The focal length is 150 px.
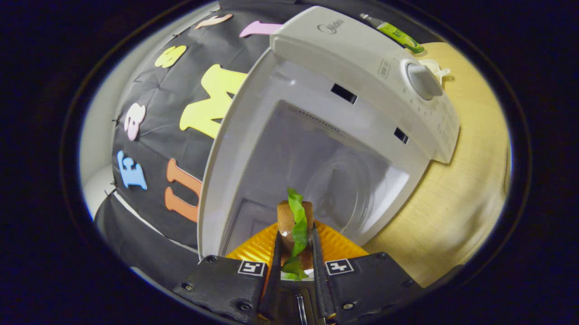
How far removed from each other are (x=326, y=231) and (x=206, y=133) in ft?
1.78

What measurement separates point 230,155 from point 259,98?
0.163ft

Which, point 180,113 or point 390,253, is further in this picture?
point 180,113

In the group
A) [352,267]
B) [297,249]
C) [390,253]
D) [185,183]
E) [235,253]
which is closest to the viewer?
[352,267]

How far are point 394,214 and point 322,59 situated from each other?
0.23 m

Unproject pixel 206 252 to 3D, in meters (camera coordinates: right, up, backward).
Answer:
(-0.118, -0.136, -0.141)

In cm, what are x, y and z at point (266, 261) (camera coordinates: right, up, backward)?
(-1.6, -7.0, -7.4)

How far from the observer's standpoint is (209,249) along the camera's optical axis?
13.9 centimetres

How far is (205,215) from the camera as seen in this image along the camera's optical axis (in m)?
0.12

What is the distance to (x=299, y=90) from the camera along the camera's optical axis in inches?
3.41

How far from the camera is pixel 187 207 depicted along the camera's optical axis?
1.766 ft

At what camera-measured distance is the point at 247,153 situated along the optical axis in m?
0.10

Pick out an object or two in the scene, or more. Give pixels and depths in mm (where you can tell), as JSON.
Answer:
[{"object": "sandwich", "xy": [295, 221], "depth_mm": 113}, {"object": "glass turntable", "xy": [344, 189]}]

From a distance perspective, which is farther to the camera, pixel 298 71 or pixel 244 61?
pixel 244 61

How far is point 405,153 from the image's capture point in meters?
0.12

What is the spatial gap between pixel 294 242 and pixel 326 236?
28 millimetres

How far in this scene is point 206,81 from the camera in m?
0.43

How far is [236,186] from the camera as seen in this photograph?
10.9 cm
